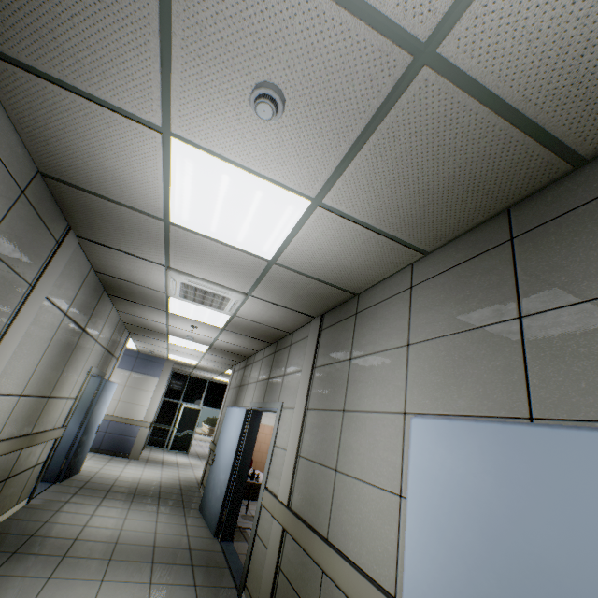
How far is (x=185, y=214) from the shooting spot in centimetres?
249

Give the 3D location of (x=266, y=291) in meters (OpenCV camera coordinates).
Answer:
(-0.39, -0.10, 3.59)

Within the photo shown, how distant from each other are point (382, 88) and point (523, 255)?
1.13 metres

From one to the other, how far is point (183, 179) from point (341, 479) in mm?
2614

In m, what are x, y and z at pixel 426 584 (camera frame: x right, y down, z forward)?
(0.55, 1.24, 1.29)

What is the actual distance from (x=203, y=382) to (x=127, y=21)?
1459cm

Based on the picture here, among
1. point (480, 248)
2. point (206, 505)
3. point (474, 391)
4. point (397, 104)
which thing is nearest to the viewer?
point (397, 104)

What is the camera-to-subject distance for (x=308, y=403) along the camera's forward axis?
3486 millimetres

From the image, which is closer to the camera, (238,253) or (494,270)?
(494,270)

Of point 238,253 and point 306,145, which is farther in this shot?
point 238,253

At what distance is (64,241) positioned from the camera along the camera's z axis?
3.06m

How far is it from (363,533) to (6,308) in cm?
336

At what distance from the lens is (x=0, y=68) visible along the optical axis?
161 centimetres

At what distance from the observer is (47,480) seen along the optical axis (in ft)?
19.0

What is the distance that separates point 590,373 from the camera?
119 centimetres

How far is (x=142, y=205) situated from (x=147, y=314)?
12.2ft

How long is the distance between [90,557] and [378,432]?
159 inches

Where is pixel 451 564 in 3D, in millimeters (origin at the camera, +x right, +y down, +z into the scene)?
(631, 1098, 1235)

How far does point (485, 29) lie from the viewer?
1082 millimetres

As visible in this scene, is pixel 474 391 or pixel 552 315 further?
pixel 474 391

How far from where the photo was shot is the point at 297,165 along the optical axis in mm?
1806

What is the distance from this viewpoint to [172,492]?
697 cm

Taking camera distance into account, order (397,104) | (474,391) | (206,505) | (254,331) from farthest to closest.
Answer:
(206,505) → (254,331) → (474,391) → (397,104)
